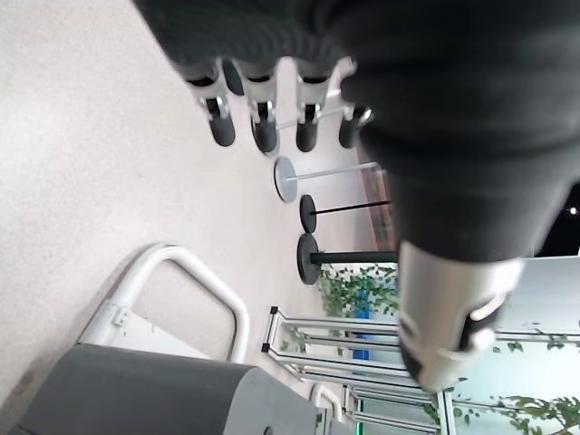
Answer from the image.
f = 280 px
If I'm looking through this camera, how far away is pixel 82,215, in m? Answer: 0.587 metres
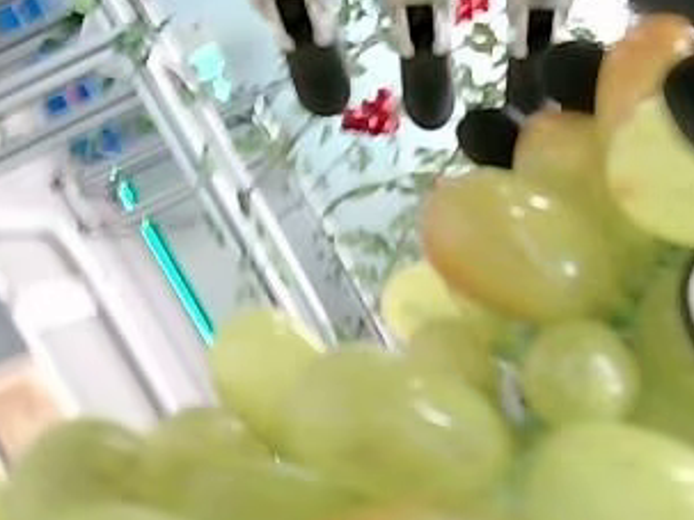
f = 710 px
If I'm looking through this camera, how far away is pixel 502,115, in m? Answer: 0.164 metres
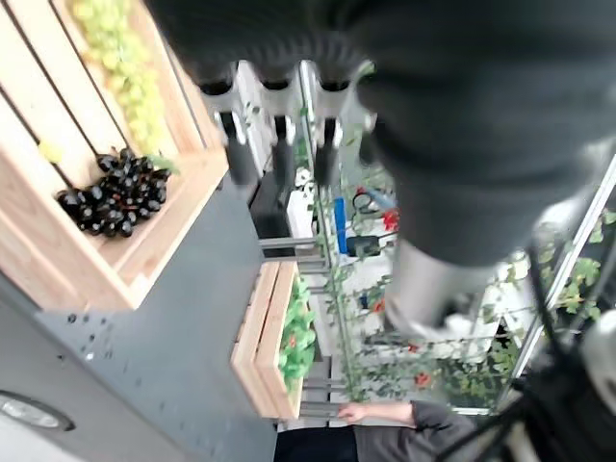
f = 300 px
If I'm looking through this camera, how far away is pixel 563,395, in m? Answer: 0.158 metres
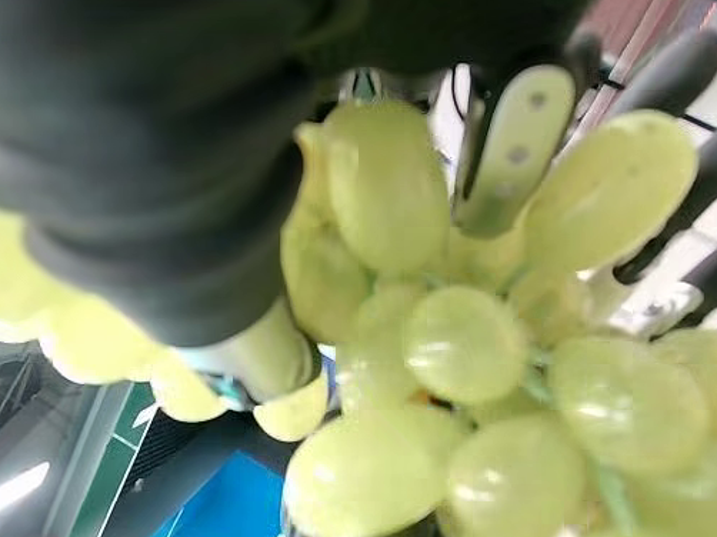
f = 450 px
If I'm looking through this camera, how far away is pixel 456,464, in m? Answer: 0.084 metres
